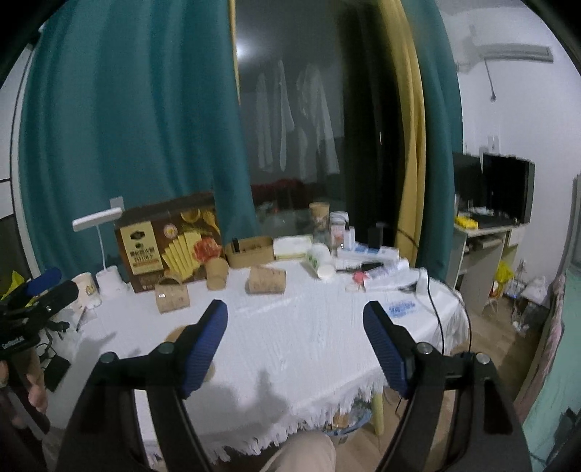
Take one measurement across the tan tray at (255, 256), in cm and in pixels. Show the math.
Physical size ~ 15.3 cm
Opposite edges: (225, 256), (273, 247)
Size in the image = sqrt((273 - 225)**2 + (256 - 247)**2) = 49 px
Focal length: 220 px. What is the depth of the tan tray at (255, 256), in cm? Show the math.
Distance from the camera = focal length * physical size / size in the image = 220 * 15.3 / 49 = 68.7 cm
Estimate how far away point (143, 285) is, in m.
0.573
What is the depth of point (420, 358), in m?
0.064
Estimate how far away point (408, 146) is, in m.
0.849
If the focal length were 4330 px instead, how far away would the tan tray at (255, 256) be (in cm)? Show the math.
Distance from the camera = focal length * physical size / size in the image = 4330 * 15.3 / 49 = 1352.0 cm
